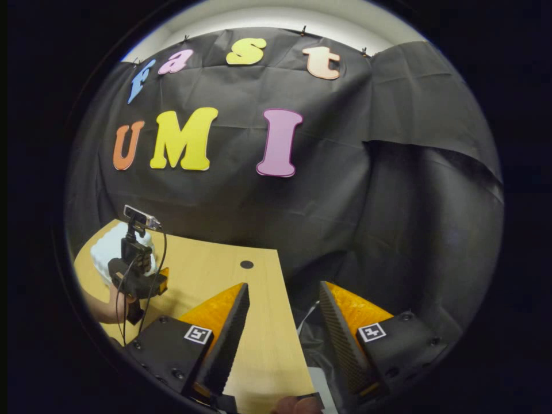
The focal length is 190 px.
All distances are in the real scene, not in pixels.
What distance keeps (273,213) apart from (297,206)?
0.109 m

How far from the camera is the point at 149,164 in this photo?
701 millimetres

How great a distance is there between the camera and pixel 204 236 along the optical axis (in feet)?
2.705

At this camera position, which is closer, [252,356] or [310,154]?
[252,356]

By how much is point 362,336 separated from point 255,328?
19.28 inches

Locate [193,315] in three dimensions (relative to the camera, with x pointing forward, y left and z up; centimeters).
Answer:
(8.6, 5.0, -7.1)

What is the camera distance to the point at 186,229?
80.8 cm

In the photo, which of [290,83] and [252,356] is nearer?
[252,356]

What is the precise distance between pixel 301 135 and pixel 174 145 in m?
0.541

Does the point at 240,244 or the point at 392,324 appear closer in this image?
the point at 392,324

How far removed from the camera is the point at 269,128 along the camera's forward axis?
70.8 cm

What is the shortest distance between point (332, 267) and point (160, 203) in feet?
3.088

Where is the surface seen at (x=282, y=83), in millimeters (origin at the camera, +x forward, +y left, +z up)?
(662, -21, 618)

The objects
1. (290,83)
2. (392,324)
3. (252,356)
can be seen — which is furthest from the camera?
(290,83)

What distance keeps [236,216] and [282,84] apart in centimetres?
70.1

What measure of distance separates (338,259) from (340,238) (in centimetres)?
13.9

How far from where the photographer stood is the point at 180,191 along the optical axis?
2.488 ft

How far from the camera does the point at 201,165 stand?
0.739 m

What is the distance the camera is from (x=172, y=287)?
0.505 m

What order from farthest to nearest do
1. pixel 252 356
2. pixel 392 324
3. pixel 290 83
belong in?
pixel 290 83, pixel 252 356, pixel 392 324

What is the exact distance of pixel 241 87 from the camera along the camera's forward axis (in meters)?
0.652

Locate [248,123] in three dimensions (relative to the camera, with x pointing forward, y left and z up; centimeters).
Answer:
(70.6, 11.2, 39.1)

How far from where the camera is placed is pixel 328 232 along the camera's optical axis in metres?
0.868
